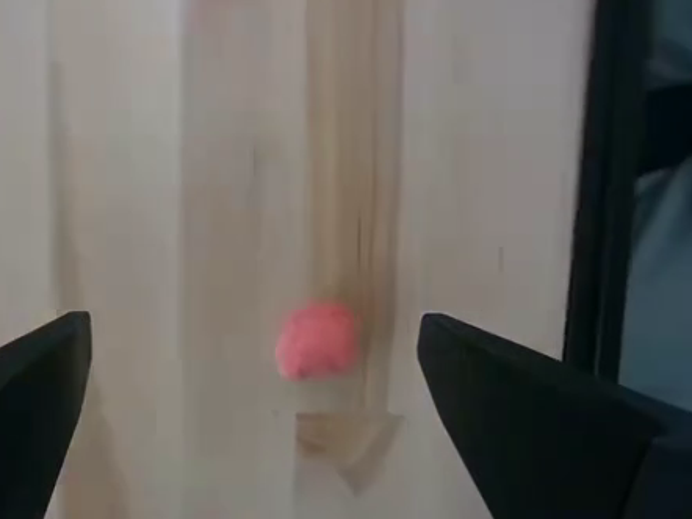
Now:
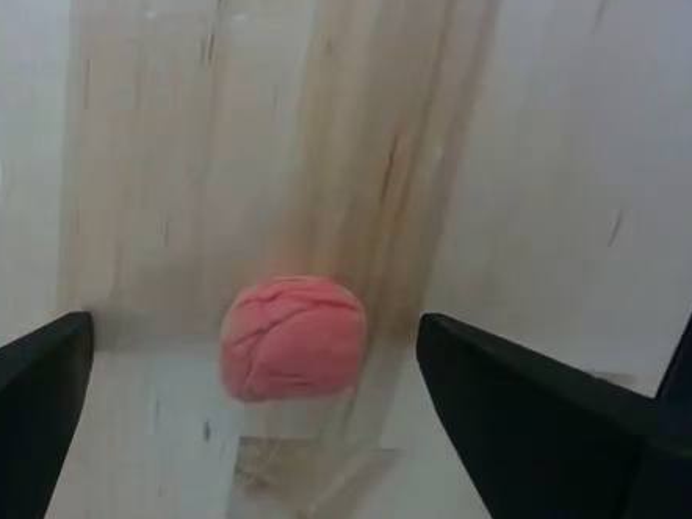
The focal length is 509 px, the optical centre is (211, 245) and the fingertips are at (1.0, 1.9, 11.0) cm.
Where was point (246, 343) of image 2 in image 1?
[290, 347]
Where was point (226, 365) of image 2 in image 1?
[281, 365]
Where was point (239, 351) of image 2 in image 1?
[287, 350]
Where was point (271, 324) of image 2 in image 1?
[304, 331]
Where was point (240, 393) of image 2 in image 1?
[291, 382]
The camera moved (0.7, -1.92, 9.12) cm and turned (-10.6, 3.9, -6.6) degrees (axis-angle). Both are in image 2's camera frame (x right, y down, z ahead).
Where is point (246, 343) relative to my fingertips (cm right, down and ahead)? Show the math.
Match in image 1: (290, 347)
Lens distortion: small
Corrected for the turn = (290, 347) rotated by (10.6, -3.9, 6.6) degrees = (247, 257)
Shift in y = 257 - 343 = -86 px
Pixels from centre = 257 - 245 = 12 px
Depth = (focal length * move down - pixels from centre * move ahead) / shift = (509 * (-1.92) - 12 * 9.12) / (-86) = (-977.28 - 109.44) / (-86) = -1086.72 / (-86) = 12.6 cm
Right of the camera = (x - centre x) * depth / focal length = (246 - 211) * 12.6 / 509 = 0.9 cm
Down from the camera = (y - centre y) * depth / focal length = (343 - 245) * 12.6 / 509 = 2.4 cm
Offset = (right, down, depth) - fingertips = (0.9, 2.4, 12.6) - (1.0, 1.9, 11.0) = (-0.1, 0.5, 1.6) cm
If I closed now, would that point be between the fingertips? maybe
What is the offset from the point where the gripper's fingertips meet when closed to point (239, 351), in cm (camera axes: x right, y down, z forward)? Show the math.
Match in image 1: (287, 350)
Lens distortion: small
Corrected for the turn = (287, 350) rotated by (10.6, -3.9, 6.6) degrees = (244, 260)
Shift in y = 260 - 351 = -91 px
Pixels from centre = 260 - 245 = 15 px
Depth = (focal length * move down - pixels from centre * move ahead) / shift = (509 * (-1.92) - 15 * 9.12) / (-91) = (-977.28 - 136.8) / (-91) = -1114.08 / (-91) = 12.2 cm
Right of the camera = (x - centre x) * depth / focal length = (239 - 211) * 12.2 / 509 = 0.7 cm
Down from the camera = (y - centre y) * depth / focal length = (351 - 245) * 12.2 / 509 = 2.5 cm
Offset = (right, down, depth) - fingertips = (0.7, 2.5, 12.2) - (1.0, 1.9, 11.0) = (-0.3, 0.6, 1.2) cm
If I closed now, would that point be between the fingertips? maybe
